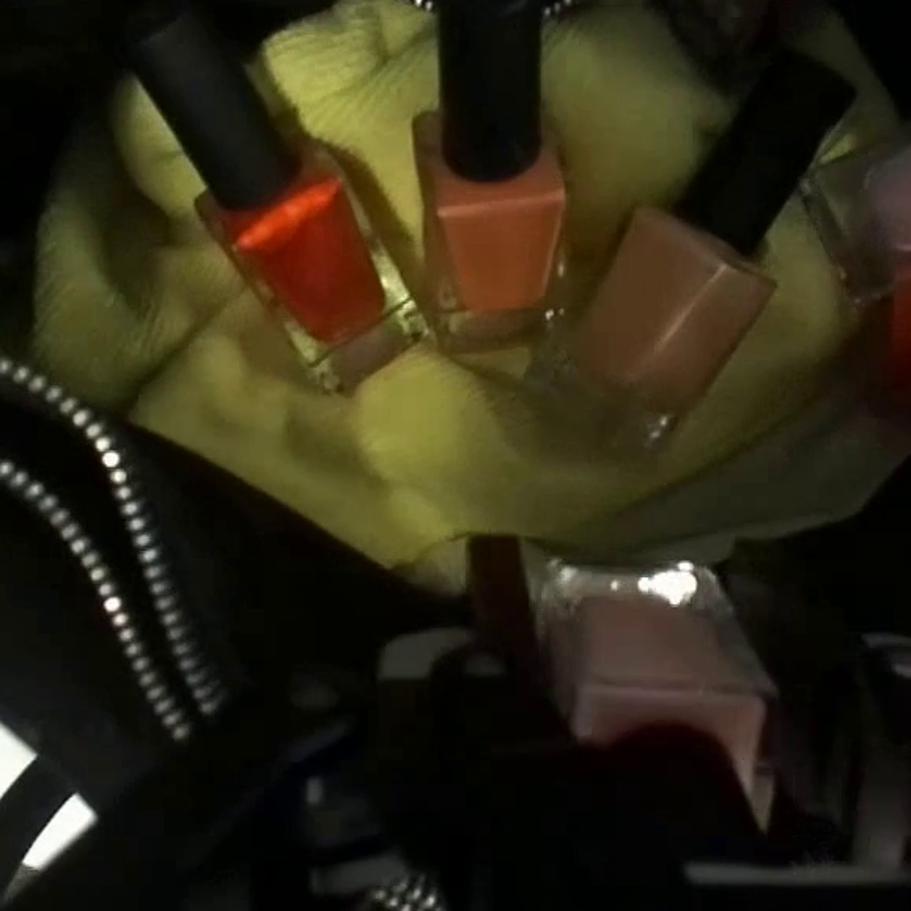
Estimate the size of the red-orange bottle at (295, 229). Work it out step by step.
Actual size ~ 8.0 cm
Endpoints: (143, 12), (387, 360)
Apparent size = sqrt((387 - 143)**2 + (360 - 12)**2) = 425 px
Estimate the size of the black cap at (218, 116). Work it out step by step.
Actual size ~ 3.9 cm
Endpoints: (148, 5), (273, 202)
Apparent size = sqrt((273 - 148)**2 + (202 - 5)**2) = 233 px
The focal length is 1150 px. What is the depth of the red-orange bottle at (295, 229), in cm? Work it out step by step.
Distance from the camera = focal length * actual size / apparent size = 1150 * 8.0 / 425 = 21.6 cm
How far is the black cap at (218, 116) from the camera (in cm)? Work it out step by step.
Distance from the camera = focal length * actual size / apparent size = 1150 * 3.9 / 233 = 19.2 cm
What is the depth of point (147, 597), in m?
0.148
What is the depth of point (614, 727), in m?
0.119
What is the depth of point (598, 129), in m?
0.219
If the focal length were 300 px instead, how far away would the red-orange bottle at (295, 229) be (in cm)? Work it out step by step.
Distance from the camera = focal length * actual size / apparent size = 300 * 8.0 / 425 = 5.6 cm
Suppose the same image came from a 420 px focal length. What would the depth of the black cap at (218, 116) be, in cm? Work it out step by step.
Distance from the camera = focal length * actual size / apparent size = 420 * 3.9 / 233 = 7.0 cm
